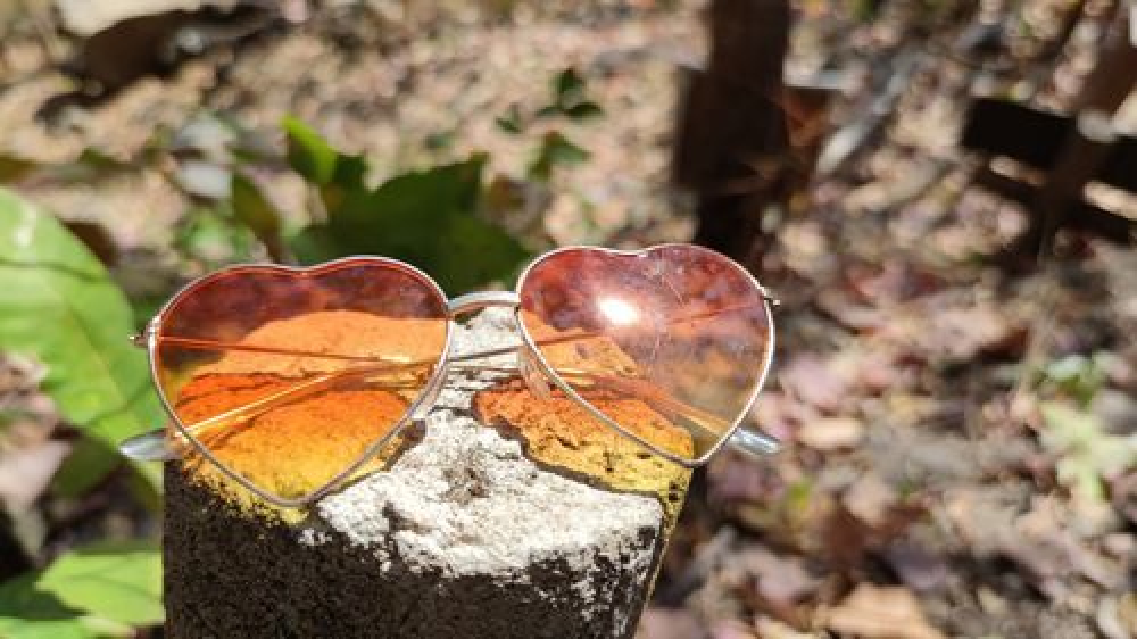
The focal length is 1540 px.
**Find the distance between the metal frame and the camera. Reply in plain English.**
The metal frame sits about 32.9 centimeters away.

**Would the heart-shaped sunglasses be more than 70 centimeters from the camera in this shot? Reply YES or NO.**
NO

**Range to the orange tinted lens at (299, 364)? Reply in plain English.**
The depth is 33.2 centimeters.

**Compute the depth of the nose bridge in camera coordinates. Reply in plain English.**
34.3 centimeters, roughly.

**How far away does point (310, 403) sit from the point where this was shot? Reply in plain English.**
Depth: 32.4 centimeters.

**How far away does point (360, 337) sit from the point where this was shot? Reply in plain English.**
Approximately 34.4 centimeters.

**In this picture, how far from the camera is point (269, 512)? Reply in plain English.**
Roughly 30.4 centimeters from the viewpoint.

